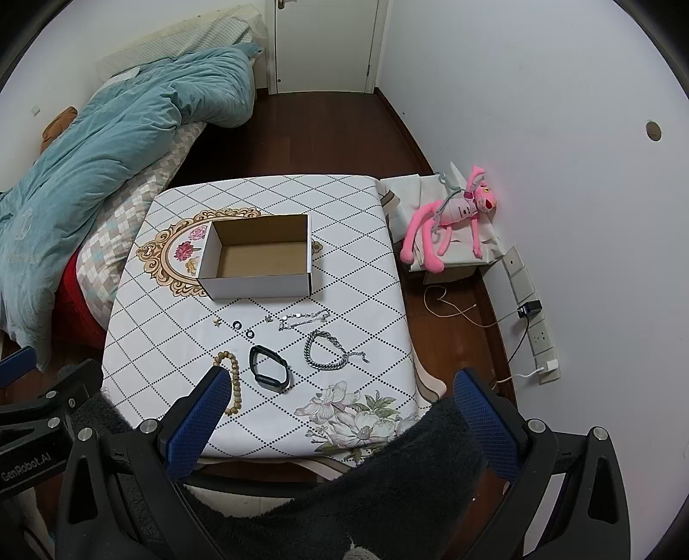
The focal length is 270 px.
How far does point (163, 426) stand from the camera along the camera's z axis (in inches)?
2.47

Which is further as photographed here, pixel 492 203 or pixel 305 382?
pixel 492 203

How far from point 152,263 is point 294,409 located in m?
0.409

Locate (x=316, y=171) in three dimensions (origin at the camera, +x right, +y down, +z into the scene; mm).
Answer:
(-134, -631, 1276)

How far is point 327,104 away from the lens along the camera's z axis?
67.55 inches

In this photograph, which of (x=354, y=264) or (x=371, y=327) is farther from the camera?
(x=354, y=264)

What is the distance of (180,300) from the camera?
0.415 m

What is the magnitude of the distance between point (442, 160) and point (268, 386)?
47.89 inches

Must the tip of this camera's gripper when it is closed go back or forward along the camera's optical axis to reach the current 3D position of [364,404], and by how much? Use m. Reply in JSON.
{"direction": "forward", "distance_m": 0.237}

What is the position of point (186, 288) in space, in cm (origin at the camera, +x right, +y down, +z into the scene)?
(-28.7, -0.8, 42.8)

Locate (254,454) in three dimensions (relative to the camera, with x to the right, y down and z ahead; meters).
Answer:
(-0.129, 0.237, 0.321)

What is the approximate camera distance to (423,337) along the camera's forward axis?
0.898 m

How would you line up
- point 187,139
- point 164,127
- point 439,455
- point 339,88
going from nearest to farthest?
point 439,455 → point 164,127 → point 187,139 → point 339,88

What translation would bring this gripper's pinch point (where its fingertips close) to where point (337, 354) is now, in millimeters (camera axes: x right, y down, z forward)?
(-9, 58, 270)

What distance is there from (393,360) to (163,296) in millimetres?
425

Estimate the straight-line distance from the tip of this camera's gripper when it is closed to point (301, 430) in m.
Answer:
0.270

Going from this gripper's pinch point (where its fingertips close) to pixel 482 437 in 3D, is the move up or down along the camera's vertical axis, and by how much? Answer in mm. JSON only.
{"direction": "down", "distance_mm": 17}

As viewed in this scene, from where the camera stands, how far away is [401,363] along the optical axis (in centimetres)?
39.5

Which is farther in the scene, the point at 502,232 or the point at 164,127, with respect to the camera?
the point at 502,232

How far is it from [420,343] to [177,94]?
1.211 m

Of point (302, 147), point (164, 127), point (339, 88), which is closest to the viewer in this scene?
point (164, 127)

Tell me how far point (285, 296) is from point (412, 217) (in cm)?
60.7

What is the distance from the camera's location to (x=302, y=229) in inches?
18.23

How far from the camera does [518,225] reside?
68.9cm

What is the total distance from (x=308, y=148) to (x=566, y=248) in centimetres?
137.1

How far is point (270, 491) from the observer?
316 millimetres

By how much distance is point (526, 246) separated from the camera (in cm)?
66.7
